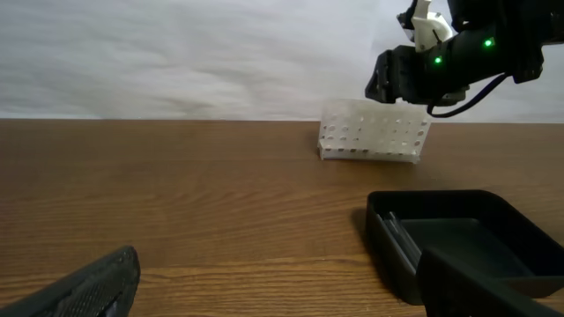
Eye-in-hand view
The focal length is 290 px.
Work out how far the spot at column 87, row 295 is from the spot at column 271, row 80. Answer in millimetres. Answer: 563 millimetres
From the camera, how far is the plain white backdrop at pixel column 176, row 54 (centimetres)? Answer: 55.0 centimetres
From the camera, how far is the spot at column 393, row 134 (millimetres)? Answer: 488 millimetres
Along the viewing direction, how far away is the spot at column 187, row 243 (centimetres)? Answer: 32.3 centimetres
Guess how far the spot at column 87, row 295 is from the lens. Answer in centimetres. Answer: 7.2 centimetres
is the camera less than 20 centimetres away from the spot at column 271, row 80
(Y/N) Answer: N
